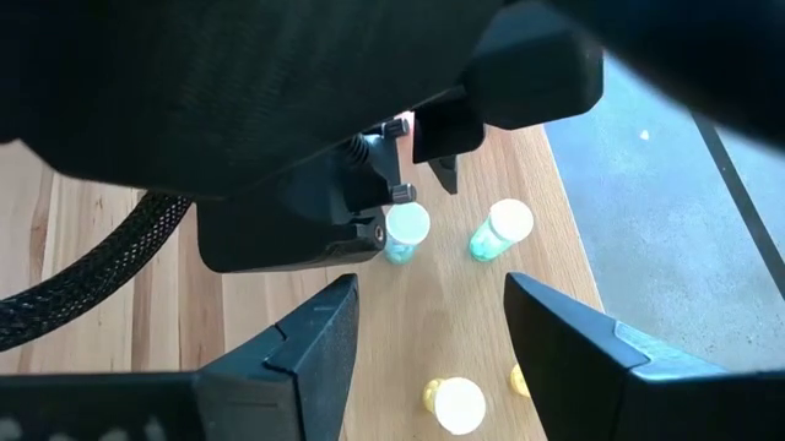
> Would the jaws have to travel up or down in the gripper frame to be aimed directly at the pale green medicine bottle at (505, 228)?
Down.
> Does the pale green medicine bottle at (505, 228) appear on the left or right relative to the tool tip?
Right.
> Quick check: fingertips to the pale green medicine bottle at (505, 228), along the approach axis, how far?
12.6 cm.
